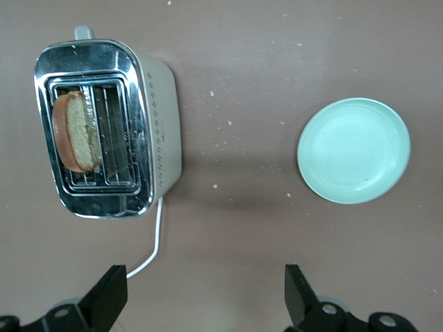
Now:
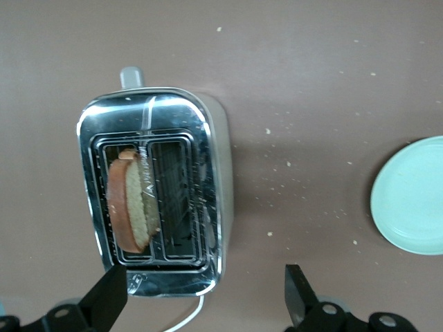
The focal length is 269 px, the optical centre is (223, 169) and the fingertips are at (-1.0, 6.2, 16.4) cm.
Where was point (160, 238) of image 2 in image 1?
[102, 166]
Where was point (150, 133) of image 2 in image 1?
[92, 76]
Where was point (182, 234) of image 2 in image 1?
[124, 168]
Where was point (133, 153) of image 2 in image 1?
[78, 91]
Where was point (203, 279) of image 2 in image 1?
[137, 201]
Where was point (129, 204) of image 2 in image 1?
[70, 128]
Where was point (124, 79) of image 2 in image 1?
[78, 35]
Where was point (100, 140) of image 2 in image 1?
[52, 81]
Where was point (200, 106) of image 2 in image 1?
[132, 54]
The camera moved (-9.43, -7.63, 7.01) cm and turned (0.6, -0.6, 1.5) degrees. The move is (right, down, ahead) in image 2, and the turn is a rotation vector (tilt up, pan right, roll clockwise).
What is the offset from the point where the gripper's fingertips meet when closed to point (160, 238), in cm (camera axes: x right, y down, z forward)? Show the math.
In image 1: (102, 166)
Lens distortion: small
With the camera's turn undone = (102, 166) rotated by (-0.6, 0.6, -1.5) degrees = (105, 172)
Parallax in y = 172 − 238 = -66 px
Pixels from centre = 172 − 169 = 3 px
Depth = (focal length × move down − pixels from centre × move ahead) / parallax = (269 × (-7.63) − 3 × 7.01) / (-66) = (-2052.47 − 21.03) / (-66) = -2073.5 / (-66) = 31.4 cm
Right of the camera ≈ -7.4 cm
Down from the camera ≈ 8.2 cm
From the fingertips = (right, down, depth) − fingertips = (-7.4, 8.2, 31.4) − (-1.0, 6.2, 16.4) = (-6.4, 2.0, 15.0) cm
If I closed now, would that point be between the fingertips? no
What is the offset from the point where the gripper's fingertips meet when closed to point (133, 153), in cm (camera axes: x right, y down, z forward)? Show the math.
In image 1: (78, 91)
Lens distortion: small
With the camera's turn undone = (78, 91) rotated by (-0.6, 0.6, -1.5) degrees = (80, 98)
Parallax in y = 98 − 153 = -55 px
Pixels from centre = 98 − 169 = -71 px
Depth = (focal length × move down − pixels from centre × move ahead) / parallax = (269 × (-7.63) − (-71) × 7.01) / (-55) = (-2052.47 − (-497.71)) / (-55) = -1554.76 / (-55) = 28.3 cm
Right of the camera = (x − centre x) × depth / focal length = (133 − 223) × 28.3 / 269 = -9.5 cm
Down from the camera = (y − centre y) × depth / focal length = (153 − 169) × 28.3 / 269 = -1.7 cm
From the fingertips = (right, down, depth) − fingertips = (-9.5, -1.7, 28.3) − (-1.0, 6.2, 16.4) = (-8.5, -7.9, 11.9) cm
If I closed now, would that point be between the fingertips? no
